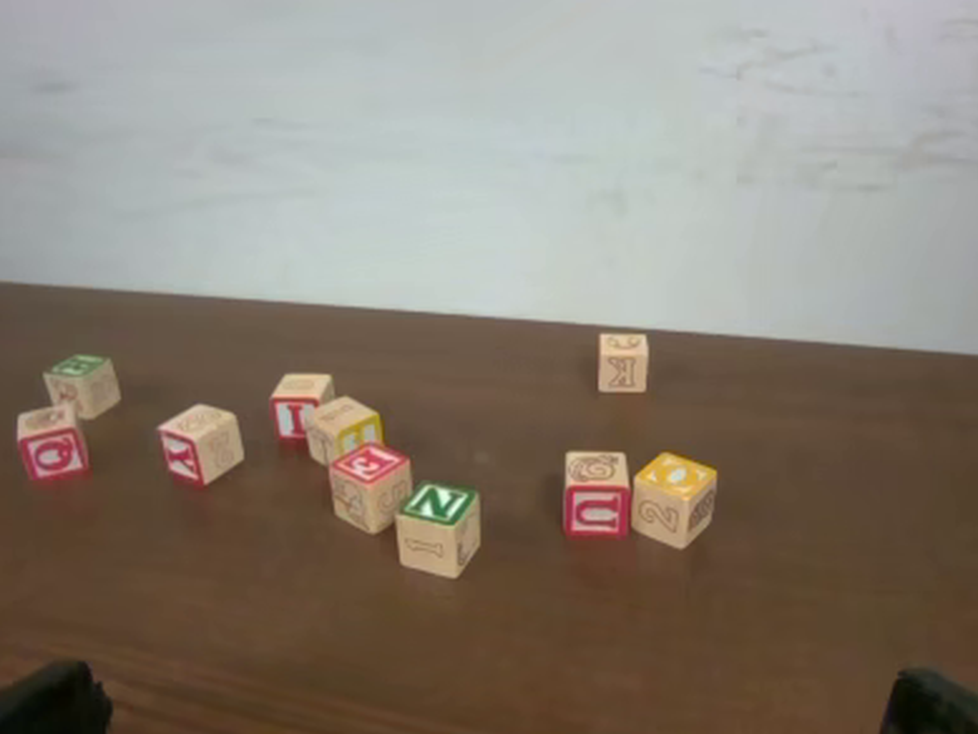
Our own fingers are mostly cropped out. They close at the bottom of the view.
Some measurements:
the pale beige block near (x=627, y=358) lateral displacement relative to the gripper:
0.086 m to the right
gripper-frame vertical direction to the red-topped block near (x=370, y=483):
down
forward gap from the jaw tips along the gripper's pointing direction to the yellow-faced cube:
0.259 m
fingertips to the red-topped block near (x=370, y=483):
0.307 m
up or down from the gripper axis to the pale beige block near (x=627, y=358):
down
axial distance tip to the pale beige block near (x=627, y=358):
0.417 m
